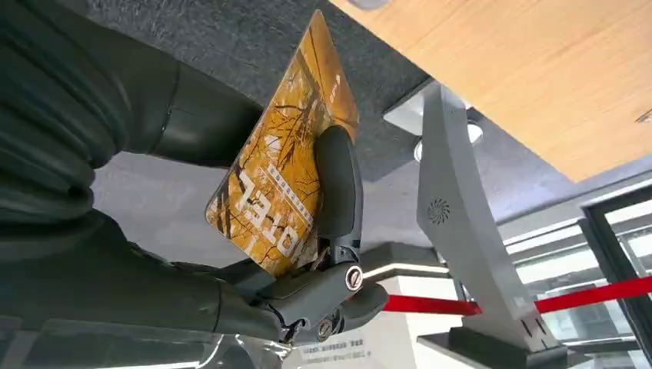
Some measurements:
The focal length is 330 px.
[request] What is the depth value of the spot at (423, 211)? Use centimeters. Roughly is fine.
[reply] 126cm or so.
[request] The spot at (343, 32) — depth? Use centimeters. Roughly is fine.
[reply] 110cm or so.
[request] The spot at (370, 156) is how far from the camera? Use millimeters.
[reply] Roughly 1839mm from the viewpoint.
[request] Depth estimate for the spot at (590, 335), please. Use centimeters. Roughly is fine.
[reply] About 285cm.
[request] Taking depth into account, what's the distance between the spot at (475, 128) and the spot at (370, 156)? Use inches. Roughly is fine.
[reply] Estimated: 22in.
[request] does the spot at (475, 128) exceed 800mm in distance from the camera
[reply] yes
